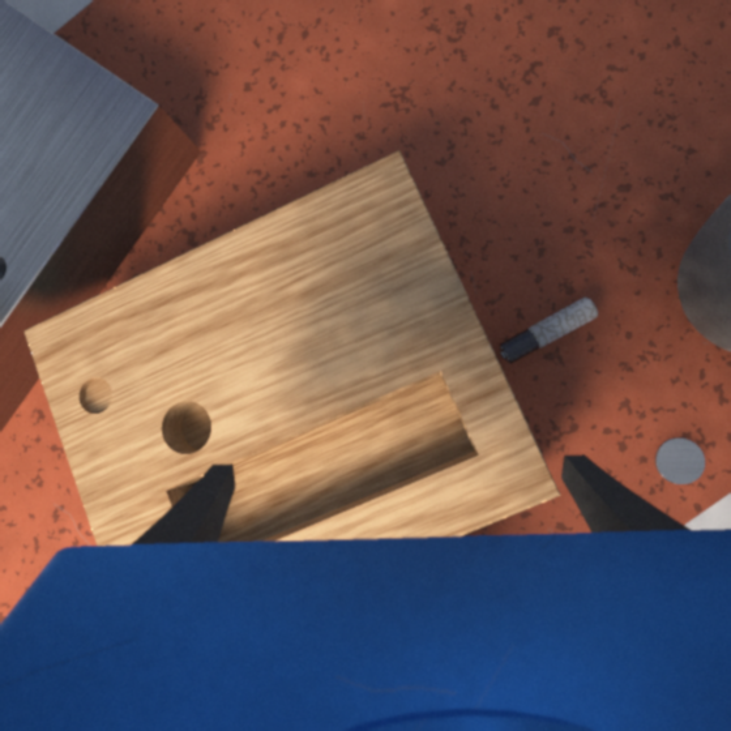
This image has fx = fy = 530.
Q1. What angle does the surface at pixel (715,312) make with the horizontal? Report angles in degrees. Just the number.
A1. 83

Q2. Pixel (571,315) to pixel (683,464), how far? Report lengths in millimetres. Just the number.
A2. 81

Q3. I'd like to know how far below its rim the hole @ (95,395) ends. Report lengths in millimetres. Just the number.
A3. 4

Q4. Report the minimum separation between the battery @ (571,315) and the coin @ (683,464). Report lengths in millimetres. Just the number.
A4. 62

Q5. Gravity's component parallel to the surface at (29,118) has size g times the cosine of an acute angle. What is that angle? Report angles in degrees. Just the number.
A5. 90

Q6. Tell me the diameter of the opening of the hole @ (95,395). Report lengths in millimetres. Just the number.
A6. 15

